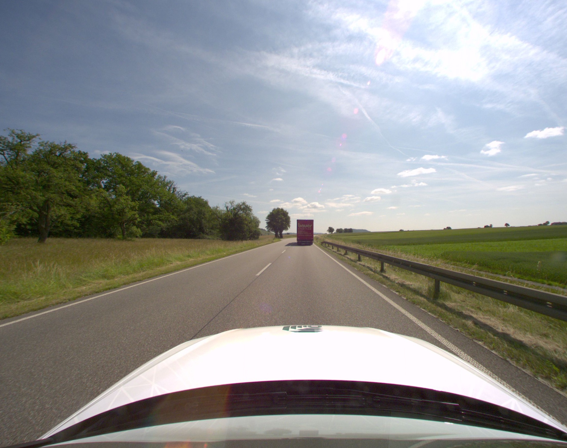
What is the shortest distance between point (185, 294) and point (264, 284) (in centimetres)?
227

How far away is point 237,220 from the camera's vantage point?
4821 centimetres

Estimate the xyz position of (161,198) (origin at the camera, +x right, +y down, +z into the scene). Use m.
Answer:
(-35.46, -7.19, 73.67)

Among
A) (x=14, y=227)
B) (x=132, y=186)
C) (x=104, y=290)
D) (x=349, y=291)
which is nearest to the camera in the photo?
(x=349, y=291)

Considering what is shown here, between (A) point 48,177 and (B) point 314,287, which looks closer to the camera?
(B) point 314,287

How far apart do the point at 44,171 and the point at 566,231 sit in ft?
289

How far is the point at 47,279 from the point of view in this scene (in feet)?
26.9

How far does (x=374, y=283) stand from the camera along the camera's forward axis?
722 cm

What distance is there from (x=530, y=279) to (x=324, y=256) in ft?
42.4

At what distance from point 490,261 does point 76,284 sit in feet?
84.6

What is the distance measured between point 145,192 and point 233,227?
129 ft

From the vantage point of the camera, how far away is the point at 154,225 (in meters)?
77.7

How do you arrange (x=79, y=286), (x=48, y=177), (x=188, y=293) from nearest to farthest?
1. (x=188, y=293)
2. (x=79, y=286)
3. (x=48, y=177)

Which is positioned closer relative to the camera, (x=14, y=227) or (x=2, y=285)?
(x=2, y=285)

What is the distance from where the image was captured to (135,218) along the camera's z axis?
3603cm

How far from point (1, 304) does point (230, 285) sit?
5725 mm

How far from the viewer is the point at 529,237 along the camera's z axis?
140ft

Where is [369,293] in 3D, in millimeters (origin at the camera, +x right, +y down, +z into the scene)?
(2244, 1779, 6028)

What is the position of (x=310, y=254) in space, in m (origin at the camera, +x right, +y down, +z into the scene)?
(2.27, 2.45, 19.43)

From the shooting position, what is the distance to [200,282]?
818 centimetres

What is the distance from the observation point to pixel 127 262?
42.9 feet

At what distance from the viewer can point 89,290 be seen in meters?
7.31

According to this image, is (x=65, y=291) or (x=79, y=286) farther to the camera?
(x=79, y=286)
